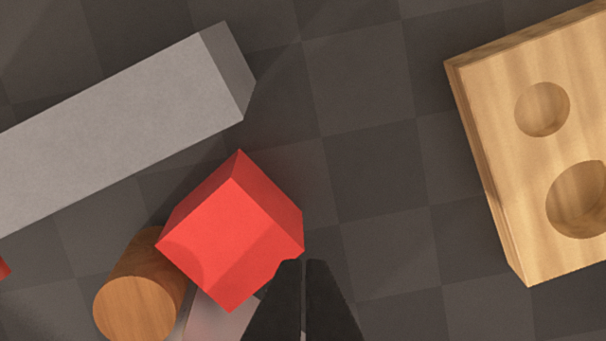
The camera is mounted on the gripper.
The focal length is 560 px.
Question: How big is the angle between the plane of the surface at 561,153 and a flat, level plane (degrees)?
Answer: 0°

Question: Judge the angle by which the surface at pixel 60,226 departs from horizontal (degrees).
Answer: 0°

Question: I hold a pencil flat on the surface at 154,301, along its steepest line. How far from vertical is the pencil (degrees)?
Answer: 90°

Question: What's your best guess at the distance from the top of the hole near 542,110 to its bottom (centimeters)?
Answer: 0.6 cm

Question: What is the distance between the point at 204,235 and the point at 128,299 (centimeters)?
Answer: 2.7 cm

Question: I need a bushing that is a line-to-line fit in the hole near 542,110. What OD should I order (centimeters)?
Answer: 1.6 cm

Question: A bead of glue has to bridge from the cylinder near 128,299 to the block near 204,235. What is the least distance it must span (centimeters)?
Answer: 0.5 cm

